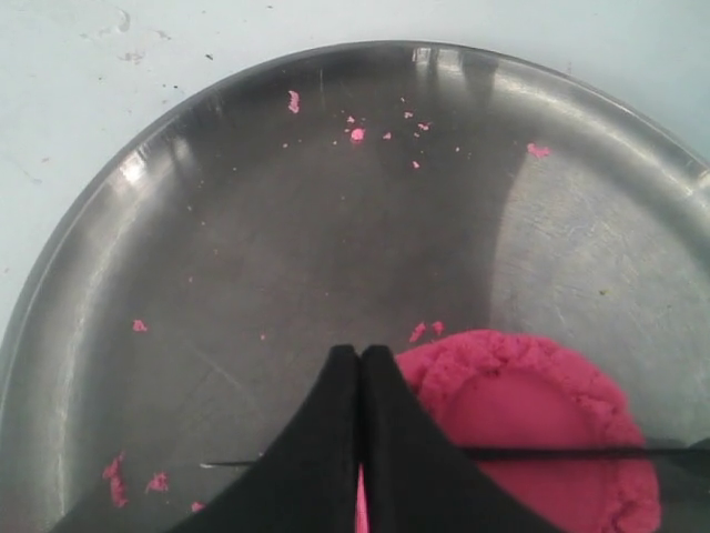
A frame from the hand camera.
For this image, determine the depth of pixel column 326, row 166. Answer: 19.8 centimetres.
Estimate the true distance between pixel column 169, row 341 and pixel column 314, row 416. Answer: 8.3 centimetres.
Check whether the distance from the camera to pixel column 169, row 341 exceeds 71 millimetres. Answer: Yep.
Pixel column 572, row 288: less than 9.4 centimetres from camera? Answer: Nope.
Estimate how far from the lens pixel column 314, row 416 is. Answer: 8.6 centimetres.
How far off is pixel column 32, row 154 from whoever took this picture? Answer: 18.0 centimetres.
